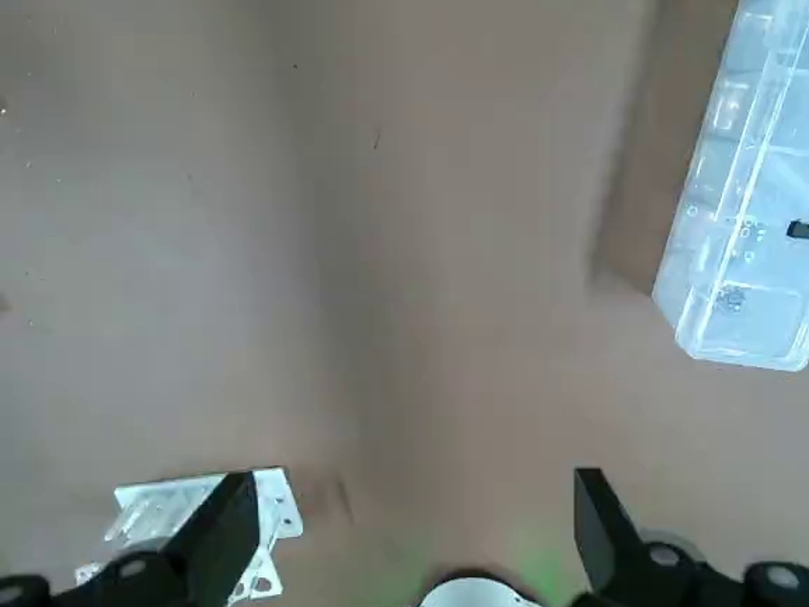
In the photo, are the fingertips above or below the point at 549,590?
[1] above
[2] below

1

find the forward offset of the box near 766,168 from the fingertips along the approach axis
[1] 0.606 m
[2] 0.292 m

2

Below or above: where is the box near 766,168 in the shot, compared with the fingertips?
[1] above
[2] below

1

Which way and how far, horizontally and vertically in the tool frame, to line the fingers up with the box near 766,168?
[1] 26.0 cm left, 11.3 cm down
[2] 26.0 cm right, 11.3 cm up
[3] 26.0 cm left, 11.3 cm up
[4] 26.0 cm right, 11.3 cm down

2

